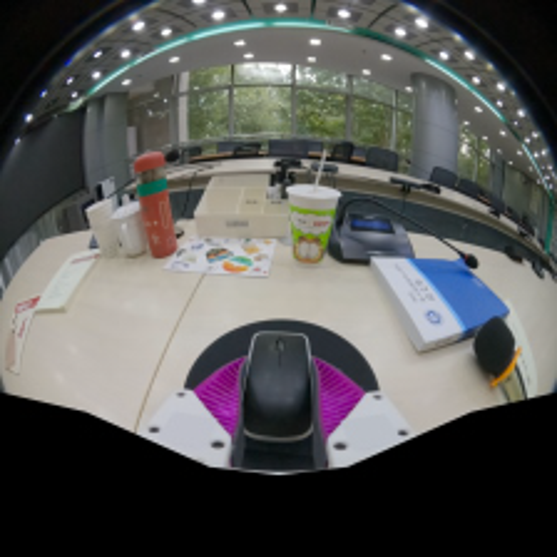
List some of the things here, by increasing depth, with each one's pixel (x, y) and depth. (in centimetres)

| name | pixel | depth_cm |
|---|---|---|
| blue and white book | [438, 304] | 27.4 |
| green and white paper cup | [312, 207] | 32.2 |
| red bottle | [150, 175] | 32.5 |
| white mug | [128, 222] | 36.6 |
| sticker sheet | [220, 257] | 42.0 |
| beige storage box | [239, 207] | 48.2 |
| black office chair | [443, 177] | 233.4 |
| black office chair | [341, 152] | 244.1 |
| black office chair | [247, 150] | 247.0 |
| black office chair | [376, 157] | 255.4 |

